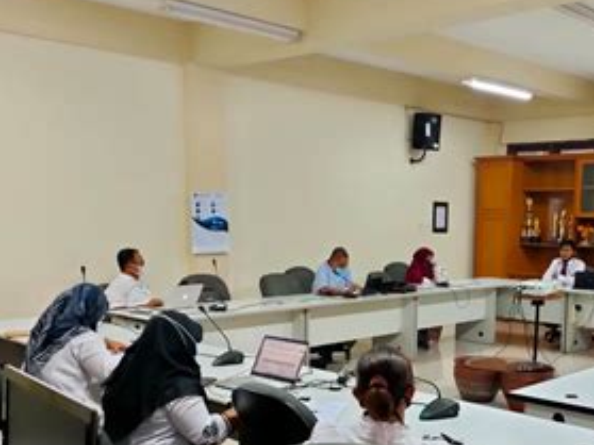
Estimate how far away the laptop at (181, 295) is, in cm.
524.2
